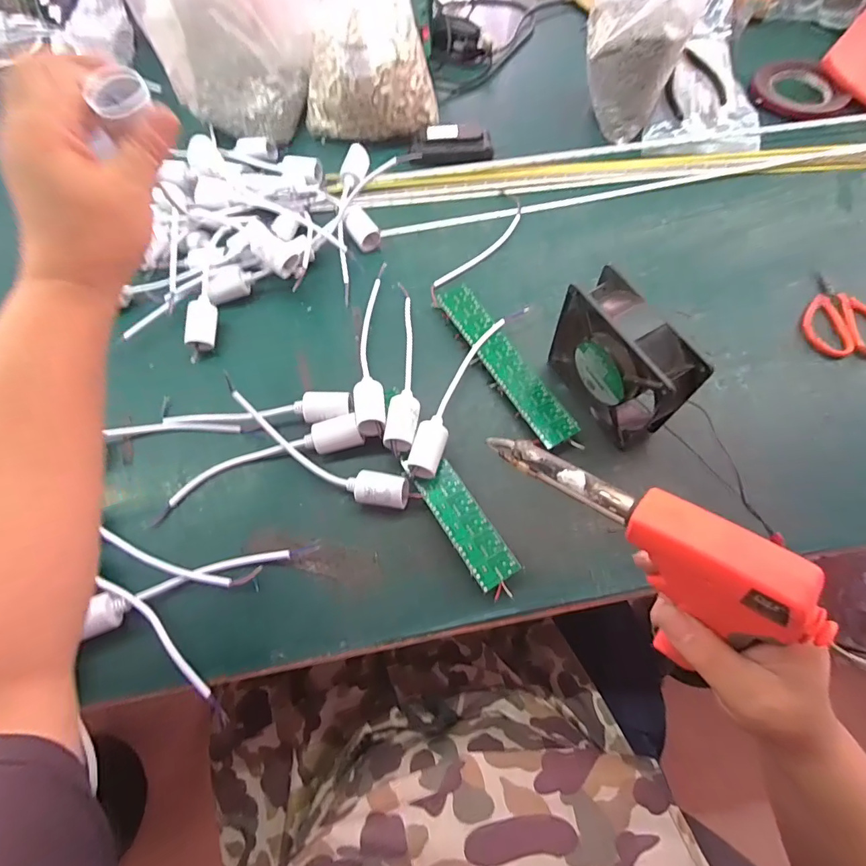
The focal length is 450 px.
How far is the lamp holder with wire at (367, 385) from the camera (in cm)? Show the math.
Endpoints: (380, 267), (380, 438)
True span ≈ 17.5 cm
Span in the image = 438 − 267 = 171 px
Distance from the camera = focal length × true span ÷ span in the image = 450 × 17.5 ÷ 171 = 46.1 cm
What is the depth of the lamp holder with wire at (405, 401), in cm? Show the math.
Endpoints: (410, 298), (392, 453)
True span ≈ 15.5 cm
Span in the image = √((410 − 392)² + (453 − 298)²) = 156 px
Distance from the camera = focal length × true span ÷ span in the image = 450 × 15.5 ÷ 156 = 44.7 cm
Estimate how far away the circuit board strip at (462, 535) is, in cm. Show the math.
Endpoints: (429, 480), (508, 594)
True span ≈ 12.0 cm
Span in the image = √((508 − 429)² + (594 − 480)²) = 139 px
Distance from the camera = focal length × true span ÷ span in the image = 450 × 12.0 ÷ 139 = 38.8 cm
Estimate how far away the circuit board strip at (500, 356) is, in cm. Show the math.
Endpoints: (444, 290), (566, 441)
True span ≈ 19.8 cm
Span in the image = √((566 − 444)² + (441 − 290)²) = 194 px
Distance from the camera = focal length × true span ÷ span in the image = 450 × 19.8 ÷ 194 = 45.9 cm
